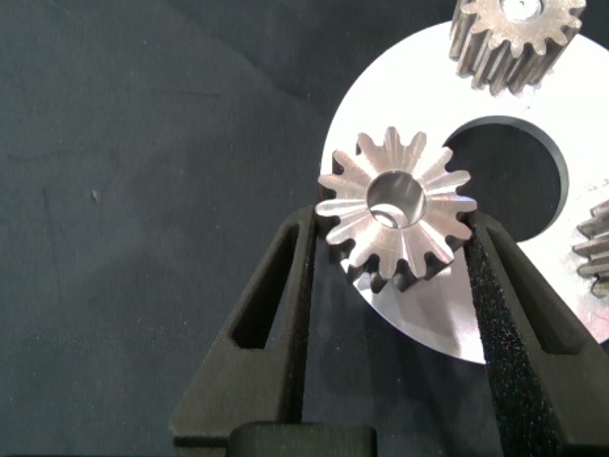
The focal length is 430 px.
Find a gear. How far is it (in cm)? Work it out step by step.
Location: (512, 34)
Edge pixels: (452, 47), (565, 47)
Size in the image = 565 - 452 = 113 px
True size ≈ 3.9 cm
Depth = focal length · true size / size in the image = 430 · 3.9 / 113 = 14.8 cm
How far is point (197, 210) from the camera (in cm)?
17.1
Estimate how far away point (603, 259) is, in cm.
14.0
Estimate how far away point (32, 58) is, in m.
0.186
